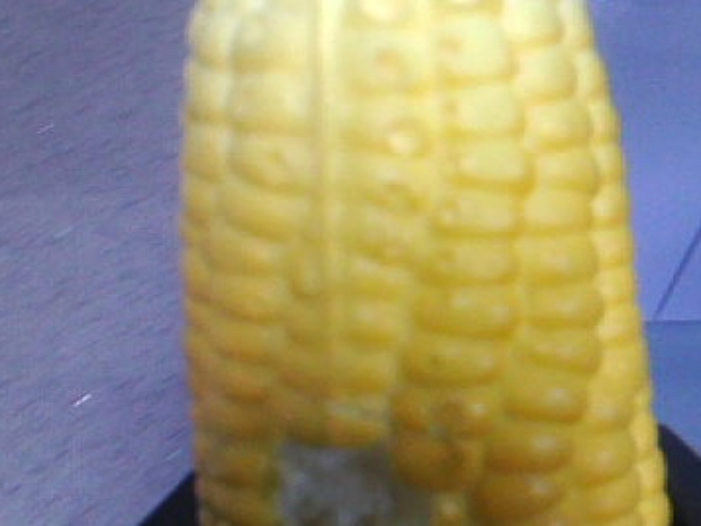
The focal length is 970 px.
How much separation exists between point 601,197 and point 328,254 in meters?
0.026

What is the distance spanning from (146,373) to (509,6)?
1.335ft

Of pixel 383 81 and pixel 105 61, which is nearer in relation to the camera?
pixel 383 81

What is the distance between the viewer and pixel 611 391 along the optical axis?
86mm

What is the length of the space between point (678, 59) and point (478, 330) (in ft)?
2.421

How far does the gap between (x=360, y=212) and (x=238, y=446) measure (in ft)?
0.080

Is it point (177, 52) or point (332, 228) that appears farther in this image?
point (177, 52)

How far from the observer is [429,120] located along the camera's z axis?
8.1 cm

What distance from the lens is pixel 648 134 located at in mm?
843

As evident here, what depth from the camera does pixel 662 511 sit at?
0.296ft

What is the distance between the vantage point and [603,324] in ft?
0.281

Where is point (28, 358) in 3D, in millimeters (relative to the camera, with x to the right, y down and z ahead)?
(-151, 45, 477)

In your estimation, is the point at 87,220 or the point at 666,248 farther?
the point at 666,248

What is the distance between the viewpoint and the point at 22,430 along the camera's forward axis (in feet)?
1.508

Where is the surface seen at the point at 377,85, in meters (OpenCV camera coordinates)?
(0.002, -0.015, 0.081)

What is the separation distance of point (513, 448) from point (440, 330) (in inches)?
0.47

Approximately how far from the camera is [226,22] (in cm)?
8.7

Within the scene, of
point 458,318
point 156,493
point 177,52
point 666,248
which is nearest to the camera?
point 458,318

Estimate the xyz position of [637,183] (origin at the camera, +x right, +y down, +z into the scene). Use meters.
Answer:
(0.274, -0.077, 0.914)

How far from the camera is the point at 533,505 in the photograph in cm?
8.2

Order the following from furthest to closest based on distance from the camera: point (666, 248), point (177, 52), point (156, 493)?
1. point (666, 248)
2. point (177, 52)
3. point (156, 493)

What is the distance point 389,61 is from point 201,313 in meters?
0.029

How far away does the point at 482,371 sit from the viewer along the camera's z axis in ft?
0.267
